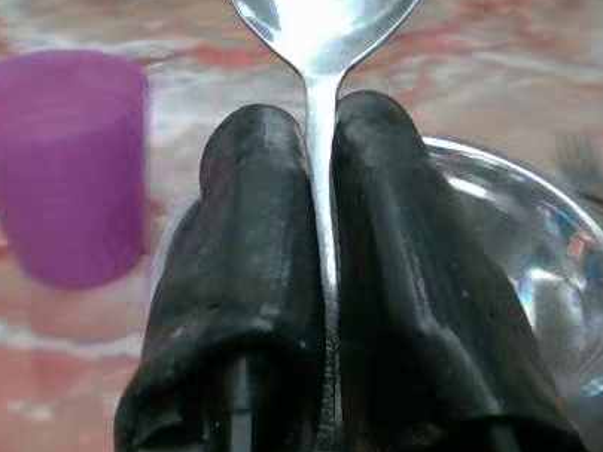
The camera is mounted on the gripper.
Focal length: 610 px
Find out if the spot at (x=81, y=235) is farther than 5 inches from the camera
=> yes
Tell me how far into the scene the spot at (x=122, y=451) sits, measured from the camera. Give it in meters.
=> approximately 0.072 meters
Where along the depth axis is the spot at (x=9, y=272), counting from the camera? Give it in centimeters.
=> approximately 27.9 centimeters
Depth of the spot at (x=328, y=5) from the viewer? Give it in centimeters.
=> approximately 11.3 centimeters
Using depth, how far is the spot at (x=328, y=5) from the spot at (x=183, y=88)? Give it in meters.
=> approximately 0.333 meters
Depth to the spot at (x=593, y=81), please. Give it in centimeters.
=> approximately 50.9 centimeters
